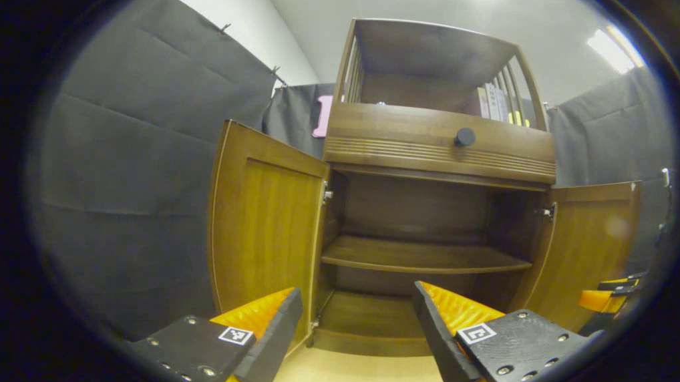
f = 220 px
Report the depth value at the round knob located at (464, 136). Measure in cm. approx. 32.7 cm
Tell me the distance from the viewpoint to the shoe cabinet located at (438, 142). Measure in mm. approx. 355 mm
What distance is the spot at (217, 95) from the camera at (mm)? approx. 1073 mm
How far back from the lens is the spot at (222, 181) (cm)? approx. 17.8 cm
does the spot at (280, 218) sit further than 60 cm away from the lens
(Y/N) N
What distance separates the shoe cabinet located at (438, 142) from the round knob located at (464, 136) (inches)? approx. 2.1 in
